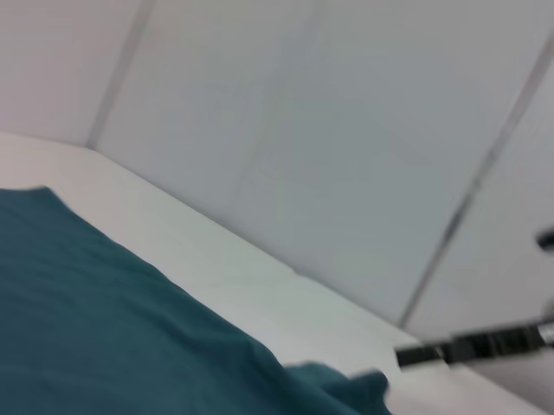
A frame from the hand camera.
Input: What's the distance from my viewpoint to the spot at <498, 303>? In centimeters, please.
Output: 74.6 centimeters
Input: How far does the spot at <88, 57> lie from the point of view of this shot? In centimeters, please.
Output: 106.5 centimeters
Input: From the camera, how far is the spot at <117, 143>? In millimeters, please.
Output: 1138 millimeters
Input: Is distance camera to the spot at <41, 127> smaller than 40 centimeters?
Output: no
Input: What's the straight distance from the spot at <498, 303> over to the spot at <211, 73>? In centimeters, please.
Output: 65.0 centimeters
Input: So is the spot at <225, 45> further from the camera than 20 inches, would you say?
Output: yes
